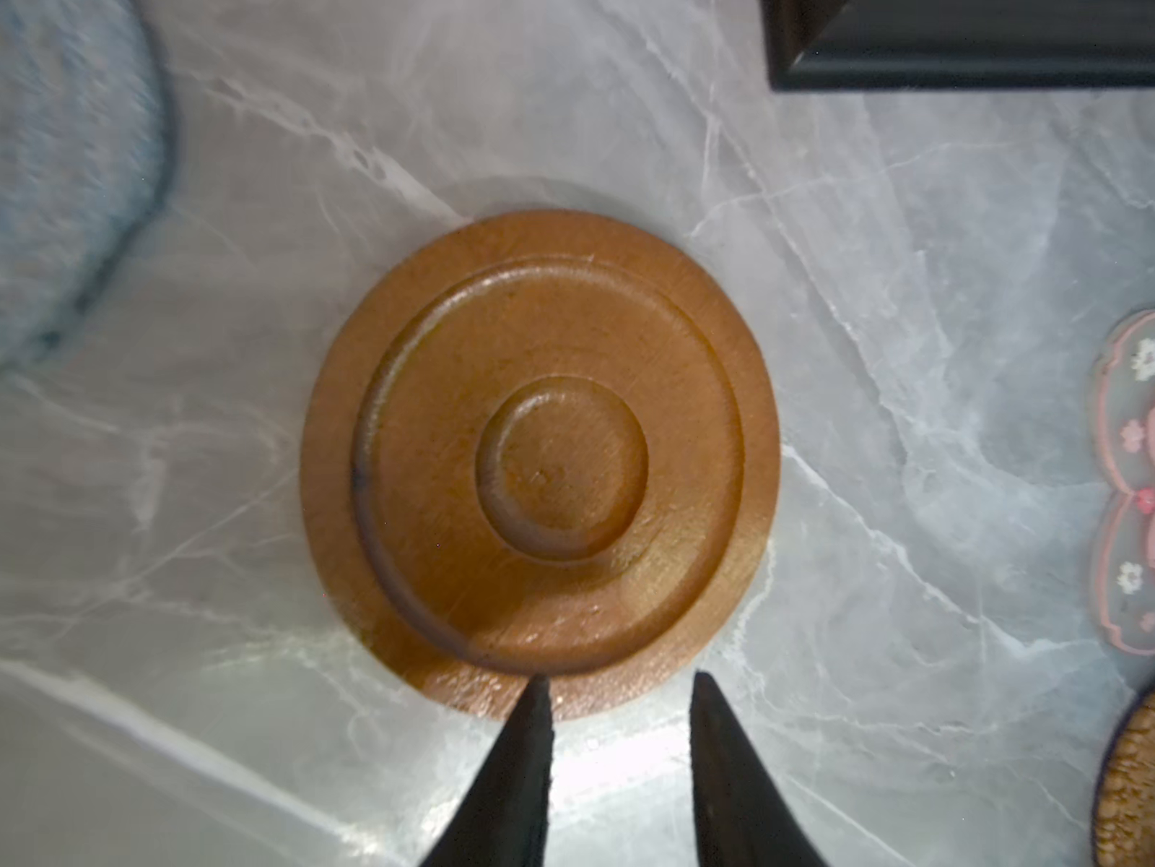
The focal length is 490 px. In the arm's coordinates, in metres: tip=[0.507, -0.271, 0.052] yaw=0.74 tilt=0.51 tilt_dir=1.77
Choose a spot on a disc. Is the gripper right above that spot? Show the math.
Disc: at (538, 464)
Where the gripper would land: (587, 643)
Offset right in the picture ≈ -0.012 m
Offset up in the picture ≈ 0.042 m
Picture right, in the arm's axes = (cos(yaw), sin(yaw)) = (cos(0.74), sin(0.74)) = (0.738, 0.674)
Picture up, in the arm's axes = (-sin(yaw), cos(yaw)) = (-0.674, 0.738)
Move = offset right × picture right + offset up × picture up = -0.012 × (0.738, 0.674) + 0.042 × (-0.674, 0.738) = (-0.037, 0.023) m
New position = tip + move = (0.507, -0.271) + (-0.037, 0.023) = (0.470, -0.248) m
Length of the move = √((-0.037)² + 0.023²) = 0.044 m
Lined up (within 0.02 m)? 0.044 ≥ 0.02, so no
